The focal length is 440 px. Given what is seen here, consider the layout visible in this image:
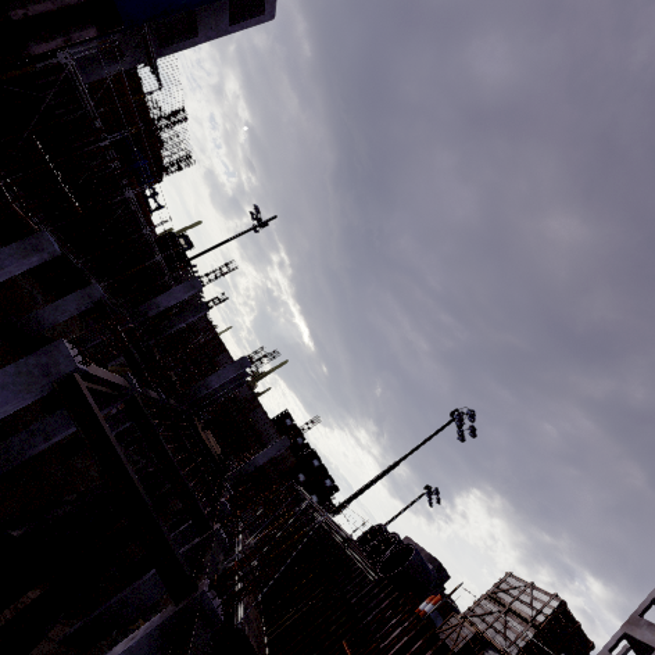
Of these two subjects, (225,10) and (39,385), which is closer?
(39,385)

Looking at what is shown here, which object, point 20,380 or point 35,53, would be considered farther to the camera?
point 20,380

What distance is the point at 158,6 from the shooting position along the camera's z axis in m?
18.2

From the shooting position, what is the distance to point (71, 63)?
1295 centimetres

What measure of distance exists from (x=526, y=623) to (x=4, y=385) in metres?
12.0

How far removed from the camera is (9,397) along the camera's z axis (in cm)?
772

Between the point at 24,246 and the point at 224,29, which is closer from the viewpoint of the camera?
the point at 24,246

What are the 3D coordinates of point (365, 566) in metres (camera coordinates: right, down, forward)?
(1.30, 8.09, 15.40)

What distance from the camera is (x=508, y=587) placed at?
39.1ft

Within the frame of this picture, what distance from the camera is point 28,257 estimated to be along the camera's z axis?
13.0 meters

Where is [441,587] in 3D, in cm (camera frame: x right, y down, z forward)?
(548, 1237, 2164)

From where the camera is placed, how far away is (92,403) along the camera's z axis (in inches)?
322

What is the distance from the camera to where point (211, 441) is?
98.7 feet

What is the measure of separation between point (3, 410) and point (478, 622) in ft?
38.3

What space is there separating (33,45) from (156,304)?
18.7 metres

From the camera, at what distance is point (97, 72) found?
2153 centimetres

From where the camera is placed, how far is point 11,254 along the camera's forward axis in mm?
12945

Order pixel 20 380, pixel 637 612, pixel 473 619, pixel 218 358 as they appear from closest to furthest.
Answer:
pixel 20 380 < pixel 473 619 < pixel 637 612 < pixel 218 358

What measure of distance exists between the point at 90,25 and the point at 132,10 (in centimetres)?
1587

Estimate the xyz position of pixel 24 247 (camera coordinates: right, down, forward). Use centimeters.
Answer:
(-886, -236, 1305)

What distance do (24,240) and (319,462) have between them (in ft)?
168

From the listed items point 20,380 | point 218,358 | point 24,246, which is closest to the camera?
point 20,380

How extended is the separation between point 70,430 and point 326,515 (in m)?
10.1
